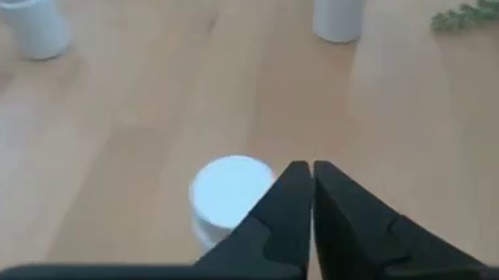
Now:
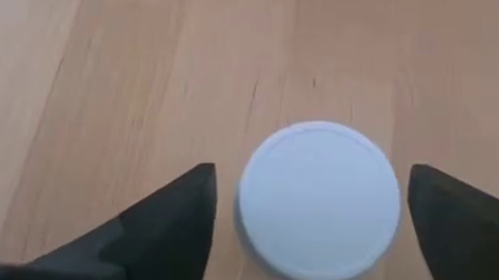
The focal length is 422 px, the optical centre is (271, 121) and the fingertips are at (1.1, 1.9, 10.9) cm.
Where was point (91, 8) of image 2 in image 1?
[117, 134]
